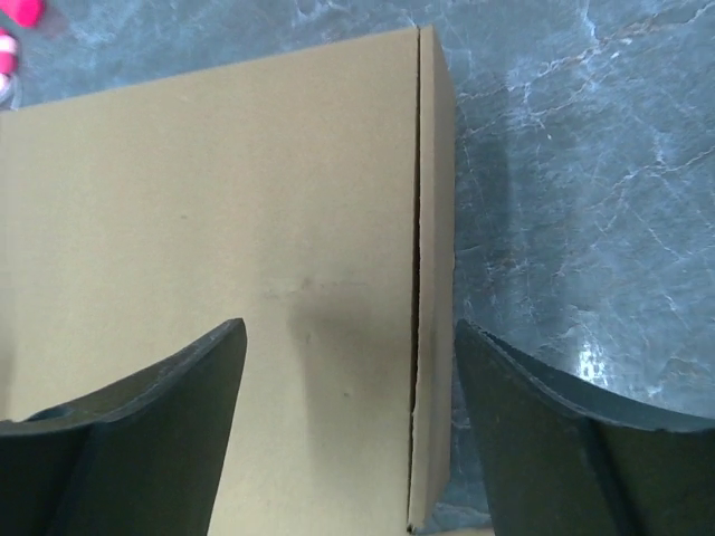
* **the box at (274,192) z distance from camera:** 18 cm
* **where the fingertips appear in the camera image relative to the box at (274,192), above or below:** below
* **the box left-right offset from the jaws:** left 3 cm
